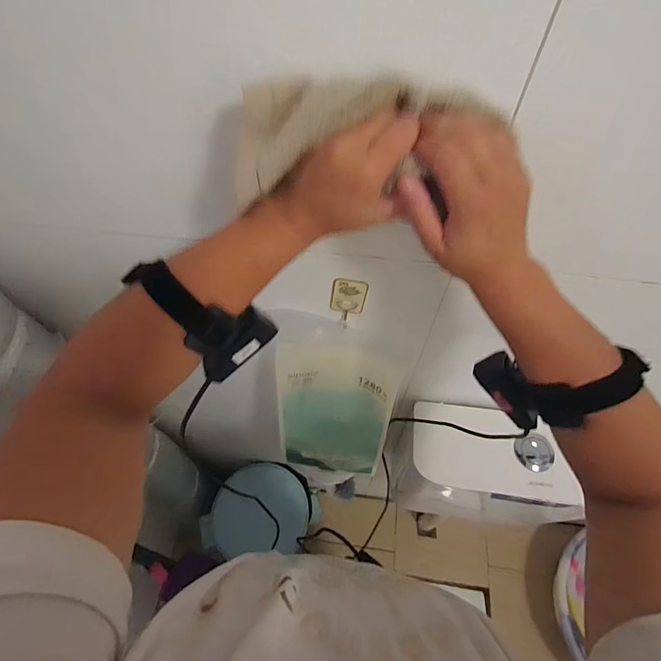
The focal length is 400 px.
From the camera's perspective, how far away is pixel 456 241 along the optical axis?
0.260m

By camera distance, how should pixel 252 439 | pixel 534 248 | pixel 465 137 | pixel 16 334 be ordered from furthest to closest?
1. pixel 252 439
2. pixel 534 248
3. pixel 16 334
4. pixel 465 137

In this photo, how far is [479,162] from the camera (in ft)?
0.777

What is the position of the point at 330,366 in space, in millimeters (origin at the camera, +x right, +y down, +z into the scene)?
(0, 49, 540)

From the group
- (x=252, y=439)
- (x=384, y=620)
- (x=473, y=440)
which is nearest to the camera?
(x=384, y=620)

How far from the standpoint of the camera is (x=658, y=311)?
68.7 centimetres

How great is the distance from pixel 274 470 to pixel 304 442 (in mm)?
456

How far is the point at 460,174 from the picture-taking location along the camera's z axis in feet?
0.787

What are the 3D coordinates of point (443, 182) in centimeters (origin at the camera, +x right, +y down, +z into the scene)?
(6.9, -9.1, 24.6)

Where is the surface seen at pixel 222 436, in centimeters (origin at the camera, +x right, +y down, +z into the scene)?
(-27.1, 26.7, 100.6)

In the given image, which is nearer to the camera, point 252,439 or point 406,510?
point 252,439

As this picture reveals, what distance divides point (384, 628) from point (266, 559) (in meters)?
0.139

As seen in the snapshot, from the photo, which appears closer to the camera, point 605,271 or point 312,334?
point 312,334

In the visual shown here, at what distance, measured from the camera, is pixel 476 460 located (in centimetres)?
58.2

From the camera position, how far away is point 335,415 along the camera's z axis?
608mm

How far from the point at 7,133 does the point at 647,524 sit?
0.615m

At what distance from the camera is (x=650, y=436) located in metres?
0.291

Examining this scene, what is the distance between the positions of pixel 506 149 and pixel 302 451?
565 millimetres

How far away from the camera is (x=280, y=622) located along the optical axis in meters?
0.255

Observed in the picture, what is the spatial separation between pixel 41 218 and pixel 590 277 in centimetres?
89.1

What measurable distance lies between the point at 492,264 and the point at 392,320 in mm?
198

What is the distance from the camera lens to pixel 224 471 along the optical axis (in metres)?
1.034

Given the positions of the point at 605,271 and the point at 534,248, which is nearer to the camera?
the point at 605,271
